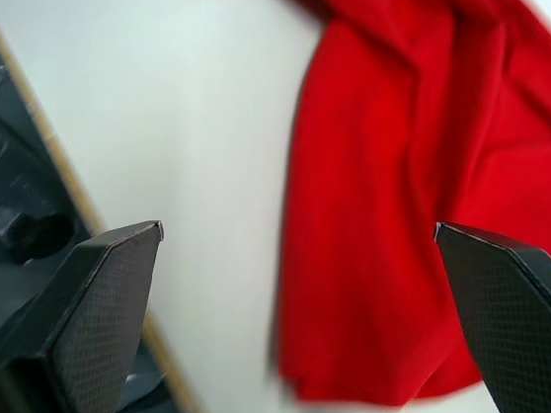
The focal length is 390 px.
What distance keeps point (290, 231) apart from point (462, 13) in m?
0.185

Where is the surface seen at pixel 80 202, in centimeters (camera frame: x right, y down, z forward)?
(-7.6, -0.2, 15.0)

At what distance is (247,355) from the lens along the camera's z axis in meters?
0.125

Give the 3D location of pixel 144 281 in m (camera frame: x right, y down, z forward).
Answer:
(-0.032, 0.018, 0.094)

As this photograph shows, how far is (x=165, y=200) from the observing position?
15.3cm

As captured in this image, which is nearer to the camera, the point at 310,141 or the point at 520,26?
the point at 310,141

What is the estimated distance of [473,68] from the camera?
207mm

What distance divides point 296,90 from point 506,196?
11.3cm

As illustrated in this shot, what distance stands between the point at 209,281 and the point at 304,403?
51 mm

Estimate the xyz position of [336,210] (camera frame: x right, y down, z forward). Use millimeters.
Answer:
(24, 2, 154)

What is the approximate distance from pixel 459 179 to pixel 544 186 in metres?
0.050

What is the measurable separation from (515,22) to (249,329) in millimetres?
246

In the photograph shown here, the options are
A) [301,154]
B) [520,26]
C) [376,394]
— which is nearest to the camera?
[376,394]

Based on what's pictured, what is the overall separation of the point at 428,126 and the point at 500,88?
2.59 inches

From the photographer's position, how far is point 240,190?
0.160 metres

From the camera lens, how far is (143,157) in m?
0.163

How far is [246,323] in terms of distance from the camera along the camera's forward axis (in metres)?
0.130

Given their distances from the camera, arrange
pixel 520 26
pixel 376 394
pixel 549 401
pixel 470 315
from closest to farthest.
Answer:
pixel 549 401
pixel 470 315
pixel 376 394
pixel 520 26

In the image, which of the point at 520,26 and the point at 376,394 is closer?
the point at 376,394

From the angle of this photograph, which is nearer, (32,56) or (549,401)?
(549,401)

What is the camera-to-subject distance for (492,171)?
178 mm

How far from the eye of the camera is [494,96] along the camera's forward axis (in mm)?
193

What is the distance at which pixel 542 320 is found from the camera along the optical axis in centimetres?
6.2
